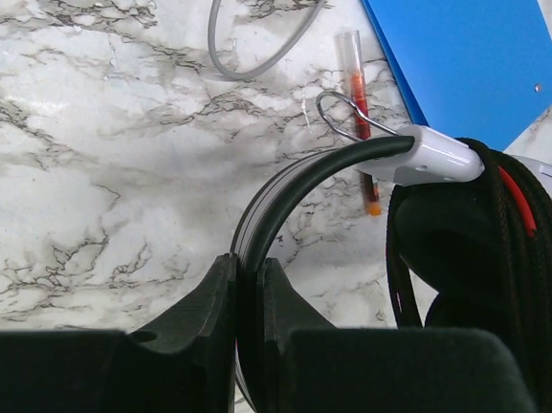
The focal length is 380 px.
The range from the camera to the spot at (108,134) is 9 inches.
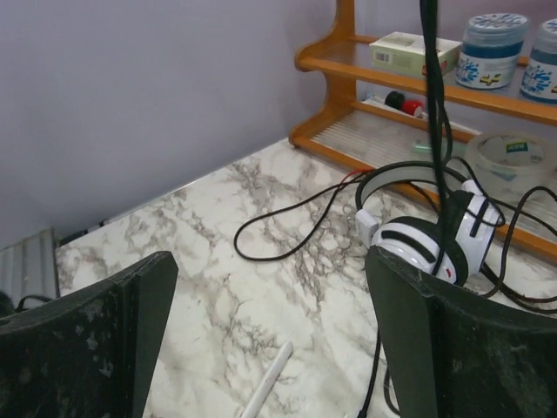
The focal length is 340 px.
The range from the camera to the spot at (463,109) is 25 inches.
